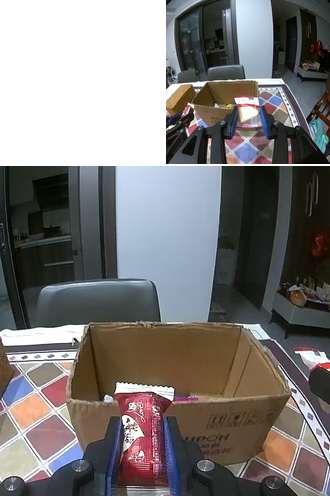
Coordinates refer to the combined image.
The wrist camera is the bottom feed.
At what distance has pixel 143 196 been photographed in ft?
3.609

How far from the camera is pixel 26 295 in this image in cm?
279.3

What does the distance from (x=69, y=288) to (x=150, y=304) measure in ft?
0.813

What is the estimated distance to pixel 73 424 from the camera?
196mm

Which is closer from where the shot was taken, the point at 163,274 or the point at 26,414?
the point at 26,414

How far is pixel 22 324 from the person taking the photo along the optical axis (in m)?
1.450

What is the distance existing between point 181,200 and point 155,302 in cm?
82.6

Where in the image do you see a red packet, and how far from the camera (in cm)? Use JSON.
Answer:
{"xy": [143, 439], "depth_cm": 9.8}

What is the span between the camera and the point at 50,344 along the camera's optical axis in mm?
527

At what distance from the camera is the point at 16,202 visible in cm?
251.4

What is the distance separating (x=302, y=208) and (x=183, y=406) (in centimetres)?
261.1

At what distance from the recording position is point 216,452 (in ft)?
0.808

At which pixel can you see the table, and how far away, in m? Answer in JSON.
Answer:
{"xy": [34, 432], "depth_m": 0.297}

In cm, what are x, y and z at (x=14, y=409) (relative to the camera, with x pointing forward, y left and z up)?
(33.2, 27.7, -13.6)

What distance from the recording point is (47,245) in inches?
110.11

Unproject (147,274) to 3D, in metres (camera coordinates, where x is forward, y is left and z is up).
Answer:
(1.332, 0.103, 0.345)

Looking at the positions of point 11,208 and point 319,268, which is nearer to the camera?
point 319,268

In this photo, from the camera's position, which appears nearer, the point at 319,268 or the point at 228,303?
the point at 319,268

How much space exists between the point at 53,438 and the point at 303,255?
271.7 centimetres
